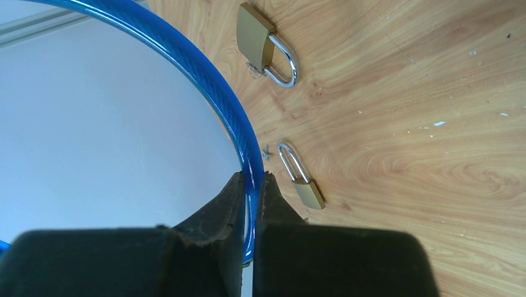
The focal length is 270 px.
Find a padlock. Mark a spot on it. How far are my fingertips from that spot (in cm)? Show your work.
Where the fingertips would meet: at (249, 179), depth ≈ 14.9 cm
Padlock: at (306, 187), depth ≈ 40.3 cm
Forward = object depth - fingertip depth = 40.3 - 14.9 = 25.4 cm
Right of the fingertips ≈ 7.5 cm
Down from the fingertips ≈ 4.3 cm
Total distance = sqrt(forward^2 + right^2 + down^2) = sqrt(25.4^2 + 7.5^2 + 4.3^2) = 26.8 cm
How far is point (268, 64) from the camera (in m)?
0.326
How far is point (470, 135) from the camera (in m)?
0.176
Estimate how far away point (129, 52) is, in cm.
67.8
